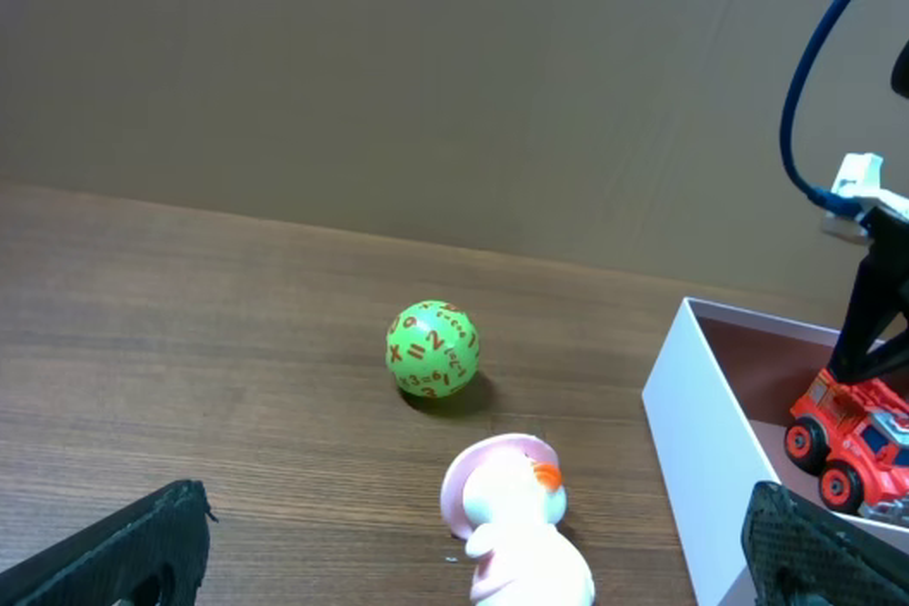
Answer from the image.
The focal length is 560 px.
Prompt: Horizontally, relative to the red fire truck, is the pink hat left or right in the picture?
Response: left

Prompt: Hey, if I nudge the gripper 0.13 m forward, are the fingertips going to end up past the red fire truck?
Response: no

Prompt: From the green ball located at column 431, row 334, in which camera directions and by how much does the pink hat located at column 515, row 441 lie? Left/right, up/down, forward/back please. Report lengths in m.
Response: 0.050 right, then 0.054 down, then 0.057 back

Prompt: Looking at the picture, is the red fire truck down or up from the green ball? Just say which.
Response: down

